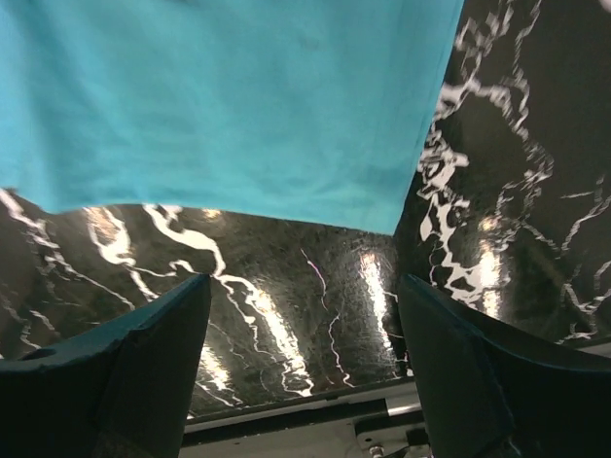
Q1. Depth comparison between pixel <413, 426> and pixel <21, 13>: which is farther? Return JSON.
A1. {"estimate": "pixel <413, 426>"}

Q2. Depth comparison between pixel <405, 426> and pixel <375, 160>: which is farther? Return JSON.
A2. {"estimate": "pixel <405, 426>"}

Q3. Depth comparison between pixel <111, 17> and pixel <436, 391>: which is farther? Return JSON.
A3. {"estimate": "pixel <111, 17>"}

Q4. What's the 3D distance pixel <405, 426> to pixel <375, 160>? Use centimeters. Return JSON.
A4. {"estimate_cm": 25.2}

Q5. Are the camera and pixel <518, 129> separated by more than 13 cm? Return JSON.
A5. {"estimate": true}

